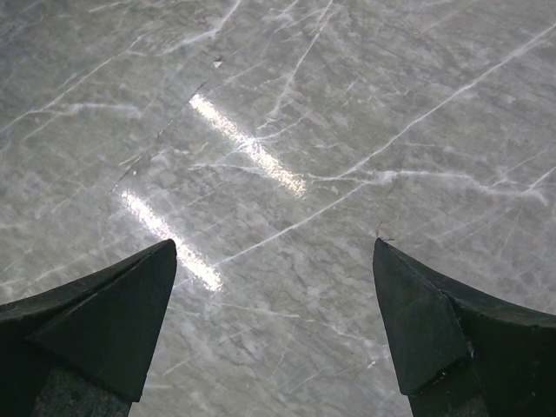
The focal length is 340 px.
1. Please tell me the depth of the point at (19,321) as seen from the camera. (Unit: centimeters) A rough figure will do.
6 cm
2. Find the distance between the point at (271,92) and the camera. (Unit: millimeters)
382 mm
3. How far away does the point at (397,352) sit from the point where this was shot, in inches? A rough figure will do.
5 in
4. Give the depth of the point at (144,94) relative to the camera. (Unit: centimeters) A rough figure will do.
41 cm
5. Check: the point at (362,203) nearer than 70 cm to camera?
yes
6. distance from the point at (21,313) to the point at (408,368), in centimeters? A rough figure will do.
11 cm
